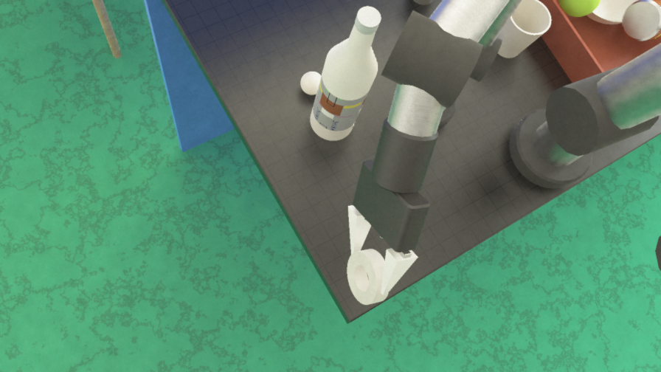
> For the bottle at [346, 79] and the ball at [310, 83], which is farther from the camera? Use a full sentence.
Seen from the camera, of the bottle at [346, 79] and the ball at [310, 83] the further one is the ball.
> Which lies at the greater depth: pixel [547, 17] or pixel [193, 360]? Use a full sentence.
Given pixel [547, 17] and pixel [193, 360], the farther one from the lens is pixel [193, 360].
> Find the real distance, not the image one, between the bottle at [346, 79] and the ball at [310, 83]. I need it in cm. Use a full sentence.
The 3D distance between the bottle at [346, 79] and the ball at [310, 83] comes to 18.3 cm.
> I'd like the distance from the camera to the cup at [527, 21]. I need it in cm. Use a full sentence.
Relative to the camera, the cup at [527, 21] sits at a depth of 106.0 cm.
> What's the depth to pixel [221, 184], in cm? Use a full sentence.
Relative to the camera, pixel [221, 184] sits at a depth of 186.1 cm.
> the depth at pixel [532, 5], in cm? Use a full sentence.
The depth of pixel [532, 5] is 103.2 cm.
